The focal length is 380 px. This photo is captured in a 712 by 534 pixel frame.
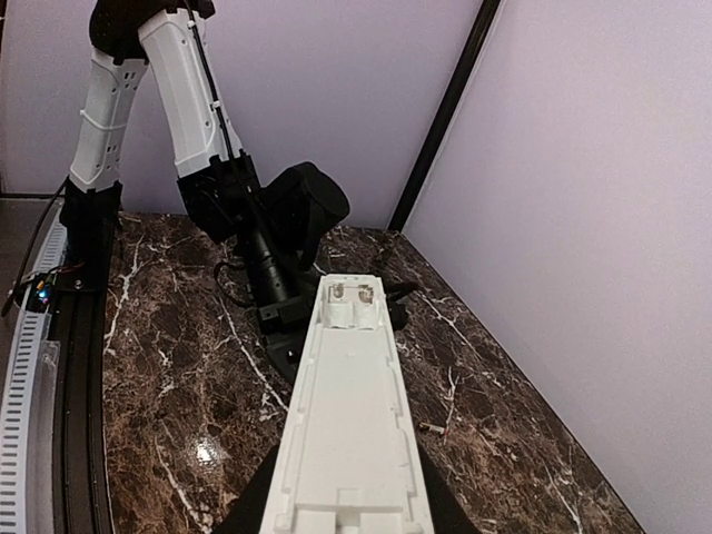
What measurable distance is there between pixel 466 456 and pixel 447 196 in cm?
63.5

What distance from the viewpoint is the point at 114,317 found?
46.3cm

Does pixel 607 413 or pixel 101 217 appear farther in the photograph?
pixel 607 413

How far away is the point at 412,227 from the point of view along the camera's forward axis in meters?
1.04

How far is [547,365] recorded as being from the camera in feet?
2.16

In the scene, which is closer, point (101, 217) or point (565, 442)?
point (101, 217)

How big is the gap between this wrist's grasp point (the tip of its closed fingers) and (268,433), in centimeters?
36.3

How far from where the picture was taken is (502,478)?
45.4 cm

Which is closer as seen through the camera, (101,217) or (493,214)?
(101,217)

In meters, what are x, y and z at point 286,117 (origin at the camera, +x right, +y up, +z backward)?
(-0.126, 0.322, -0.768)

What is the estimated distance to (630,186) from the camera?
0.52m

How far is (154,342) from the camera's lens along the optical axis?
0.46 metres

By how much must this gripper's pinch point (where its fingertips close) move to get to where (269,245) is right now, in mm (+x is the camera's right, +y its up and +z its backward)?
(-74, 74, -270)

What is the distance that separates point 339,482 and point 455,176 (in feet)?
3.01

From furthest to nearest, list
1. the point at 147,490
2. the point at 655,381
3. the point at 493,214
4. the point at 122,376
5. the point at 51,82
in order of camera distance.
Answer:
1. the point at 493,214
2. the point at 51,82
3. the point at 655,381
4. the point at 122,376
5. the point at 147,490

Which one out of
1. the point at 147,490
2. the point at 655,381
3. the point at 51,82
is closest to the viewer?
the point at 147,490

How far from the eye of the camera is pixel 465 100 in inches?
34.12

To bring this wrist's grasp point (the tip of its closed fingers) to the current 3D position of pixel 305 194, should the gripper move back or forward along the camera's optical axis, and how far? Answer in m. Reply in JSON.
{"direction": "forward", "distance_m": 0.241}

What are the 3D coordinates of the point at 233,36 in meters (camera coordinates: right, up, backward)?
(-0.213, 0.440, -0.611)

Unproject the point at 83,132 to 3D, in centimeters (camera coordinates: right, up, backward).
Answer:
(-34.6, 17.8, -40.1)

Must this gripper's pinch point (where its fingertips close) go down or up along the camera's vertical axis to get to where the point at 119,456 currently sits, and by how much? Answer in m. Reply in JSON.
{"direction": "down", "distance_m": 0.146}

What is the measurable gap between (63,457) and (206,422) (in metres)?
0.17

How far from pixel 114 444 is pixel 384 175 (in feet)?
2.80

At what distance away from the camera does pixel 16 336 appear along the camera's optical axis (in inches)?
14.27

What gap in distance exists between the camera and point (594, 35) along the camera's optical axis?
0.54m

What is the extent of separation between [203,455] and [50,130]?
66.4 centimetres

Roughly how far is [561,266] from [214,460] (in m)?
0.66
